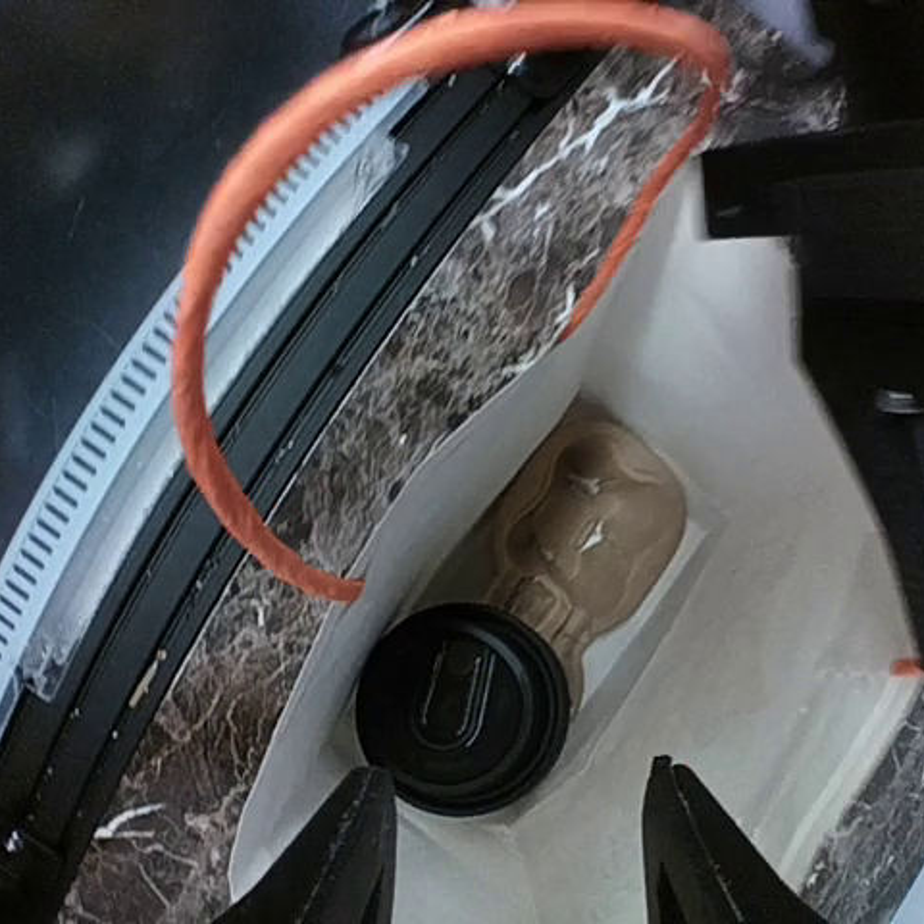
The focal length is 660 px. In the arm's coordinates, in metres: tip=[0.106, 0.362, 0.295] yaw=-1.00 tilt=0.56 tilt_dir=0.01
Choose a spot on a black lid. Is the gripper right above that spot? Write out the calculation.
Black lid: pixel (464, 692)
Spot straight below the gripper: (362, 565)
Error right in the picture: about 0.027 m
Error up in the picture: about -0.034 m
Picture right, in the arm's axes = (cos(yaw), sin(yaw)) = (cos(-1.00), sin(-1.00)) = (0.540, -0.841)
Picture up, in the arm's axes = (-sin(yaw), cos(yaw)) = (0.841, 0.540)
Move = error right * picture right + error up * picture up = 0.027 * (0.540, -0.841) + (-0.034) * (0.841, 0.540) = (-0.014, -0.041) m
Goal = tip + move = (0.106, 0.362) + (-0.014, -0.041) = (0.092, 0.321) m
Length of the move = sqrt((-0.014)^2 + (-0.041)^2) = 0.043 m
Lined up (within 0.02 m)? 0.043 >= 0.02, so no
